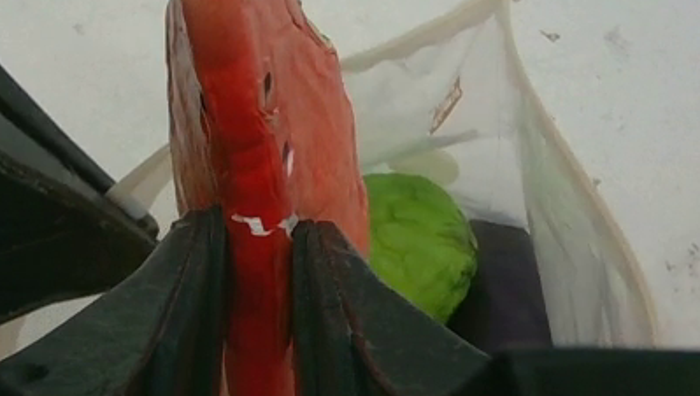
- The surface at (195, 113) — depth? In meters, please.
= 0.120
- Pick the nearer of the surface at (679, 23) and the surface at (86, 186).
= surface at (86, 186)
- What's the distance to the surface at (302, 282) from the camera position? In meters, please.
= 0.113
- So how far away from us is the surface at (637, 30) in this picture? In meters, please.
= 0.464
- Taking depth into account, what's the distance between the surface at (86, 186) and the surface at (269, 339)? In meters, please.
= 0.063
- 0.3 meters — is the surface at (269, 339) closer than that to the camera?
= yes
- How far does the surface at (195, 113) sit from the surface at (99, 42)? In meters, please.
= 0.349
